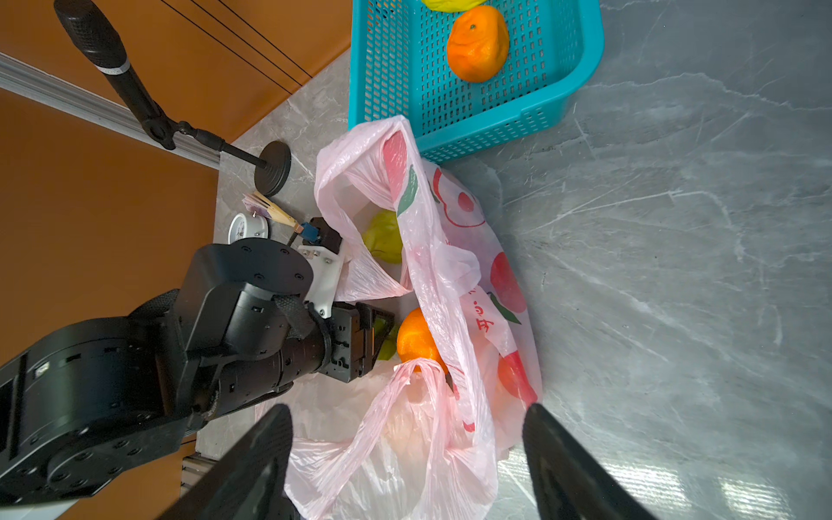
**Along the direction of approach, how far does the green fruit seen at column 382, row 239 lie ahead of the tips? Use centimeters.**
27.1cm

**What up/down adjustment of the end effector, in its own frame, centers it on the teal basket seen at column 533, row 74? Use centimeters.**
10.8cm up

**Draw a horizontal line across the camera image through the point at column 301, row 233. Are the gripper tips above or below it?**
Below

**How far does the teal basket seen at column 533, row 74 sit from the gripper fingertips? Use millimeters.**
387mm

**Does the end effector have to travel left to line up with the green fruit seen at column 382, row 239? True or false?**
True

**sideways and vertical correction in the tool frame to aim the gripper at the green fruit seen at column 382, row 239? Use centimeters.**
2.6cm left; 6.3cm down

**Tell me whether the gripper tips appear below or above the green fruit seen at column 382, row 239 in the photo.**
Below

